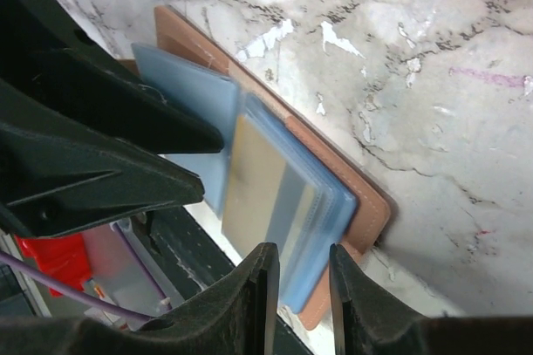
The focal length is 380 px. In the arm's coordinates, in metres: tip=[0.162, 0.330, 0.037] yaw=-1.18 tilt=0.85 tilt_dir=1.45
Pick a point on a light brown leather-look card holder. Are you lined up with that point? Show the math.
Light brown leather-look card holder: at (184, 41)
Where the gripper would land if lowered vertically: (326, 237)
Offset right in the image: about -0.102 m
Offset up in the image: about 0.069 m
Image right, in the arm's axes = (cos(yaw), sin(yaw)) = (cos(-1.18), sin(-1.18)) = (0.381, -0.925)
Image up, in the arm's axes = (-sin(yaw), cos(yaw)) = (0.925, 0.381)
Move = offset right * image right + offset up * image up = -0.102 * (0.381, -0.925) + 0.069 * (0.925, 0.381) = (0.025, 0.121) m
New position = tip + move = (0.162, 0.330) + (0.025, 0.121) = (0.187, 0.451) m
Length of the move = sqrt(0.025^2 + 0.121^2) = 0.124 m
Lined up (within 0.02 m)? 0.124 >= 0.02, so no
